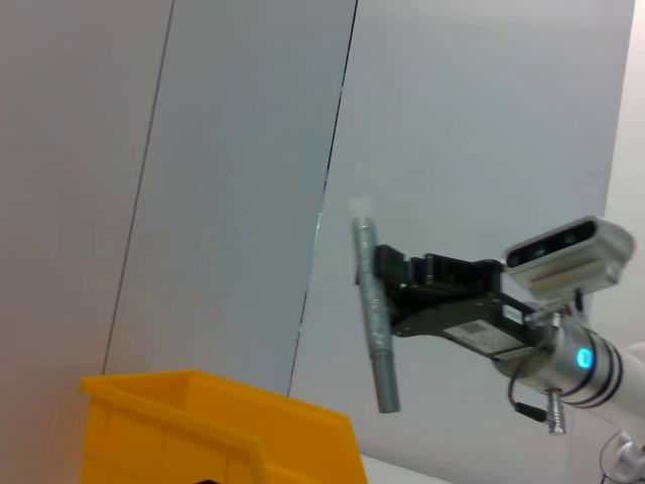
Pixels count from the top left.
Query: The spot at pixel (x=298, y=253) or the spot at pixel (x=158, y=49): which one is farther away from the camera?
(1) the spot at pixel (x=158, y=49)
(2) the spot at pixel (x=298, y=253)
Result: 2
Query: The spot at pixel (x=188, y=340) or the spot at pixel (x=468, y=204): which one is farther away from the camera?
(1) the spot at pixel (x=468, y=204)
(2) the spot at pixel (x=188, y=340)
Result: 1
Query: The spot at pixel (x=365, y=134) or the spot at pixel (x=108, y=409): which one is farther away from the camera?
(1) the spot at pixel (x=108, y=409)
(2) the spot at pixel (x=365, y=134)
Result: 2
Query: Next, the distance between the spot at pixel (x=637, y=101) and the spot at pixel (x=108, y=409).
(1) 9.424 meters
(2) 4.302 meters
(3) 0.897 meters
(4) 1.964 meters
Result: 4
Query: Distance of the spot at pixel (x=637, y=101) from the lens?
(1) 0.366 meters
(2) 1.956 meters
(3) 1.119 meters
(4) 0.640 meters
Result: 2
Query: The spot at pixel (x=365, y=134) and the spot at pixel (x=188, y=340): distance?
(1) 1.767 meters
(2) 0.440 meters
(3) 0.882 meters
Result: 2
